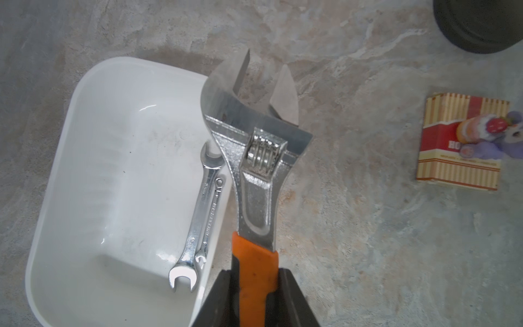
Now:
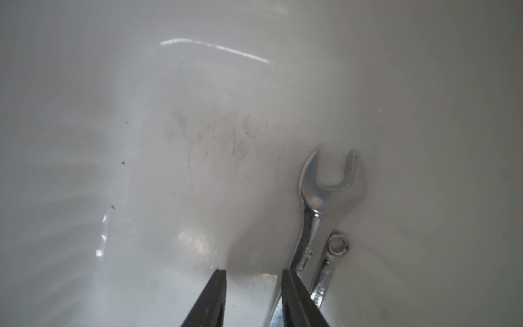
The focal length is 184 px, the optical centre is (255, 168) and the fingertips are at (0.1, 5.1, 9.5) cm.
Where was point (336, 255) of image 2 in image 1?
[220, 187]
